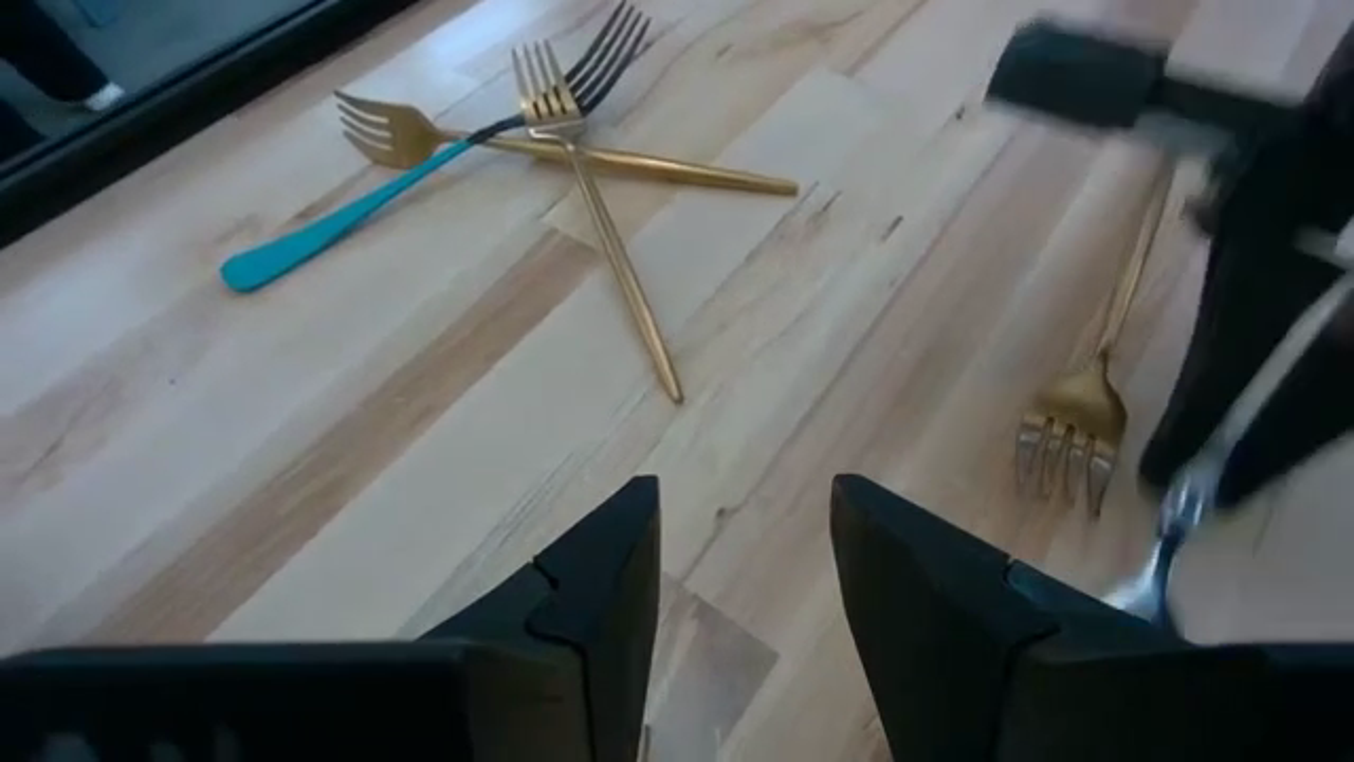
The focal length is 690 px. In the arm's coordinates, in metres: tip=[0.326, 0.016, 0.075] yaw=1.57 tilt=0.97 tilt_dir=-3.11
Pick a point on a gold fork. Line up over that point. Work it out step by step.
Gold fork: at (1075, 413)
Spot straight below the gripper: (739, 651)
Gap right in the image: about 0.106 m
Gap up in the image: about 0.067 m
Image right, in the arm's axes = (cos(yaw), sin(yaw)) = (cos(1.57), sin(1.57)) = (0.001, 1.000)
Image up, in the arm's axes = (-sin(yaw), cos(yaw)) = (-1.000, 0.001)
Move = gap right * image right + gap up * image up = 0.106 * (0.001, 1.000) + 0.067 * (-1.000, 0.001) = (-0.067, 0.106) m
Goal = tip + move = (0.326, 0.016) + (-0.067, 0.106) = (0.259, 0.122) m
Length of the move = sqrt((-0.067)^2 + 0.106^2) = 0.125 m
Lined up before the move (within 0.02 m)? 0.125 >= 0.02, so no
